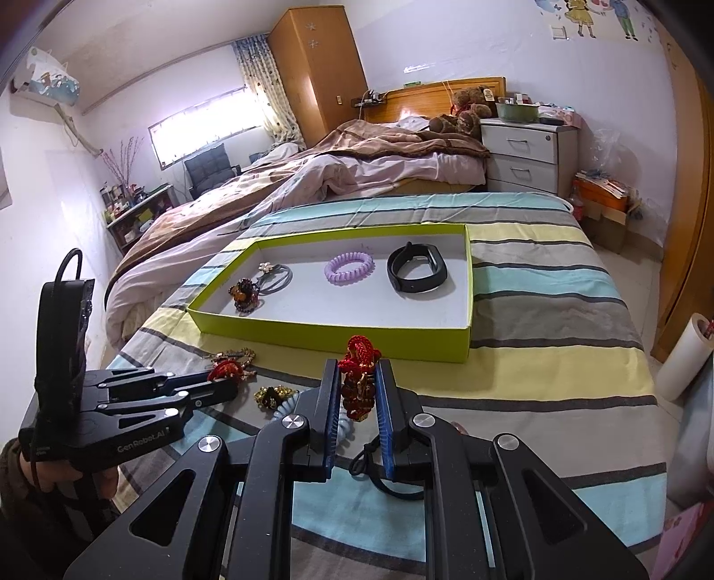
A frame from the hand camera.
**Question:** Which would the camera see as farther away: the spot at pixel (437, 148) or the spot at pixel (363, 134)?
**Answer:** The spot at pixel (363, 134)

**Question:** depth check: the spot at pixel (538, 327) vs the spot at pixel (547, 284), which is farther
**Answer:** The spot at pixel (547, 284)

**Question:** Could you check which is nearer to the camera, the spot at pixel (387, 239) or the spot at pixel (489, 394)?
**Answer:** The spot at pixel (489, 394)

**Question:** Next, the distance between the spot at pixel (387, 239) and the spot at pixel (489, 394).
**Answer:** 20.3 cm

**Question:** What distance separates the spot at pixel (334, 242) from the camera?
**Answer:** 32.7 cm

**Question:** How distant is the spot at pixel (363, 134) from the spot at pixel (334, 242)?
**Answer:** 182.0 cm

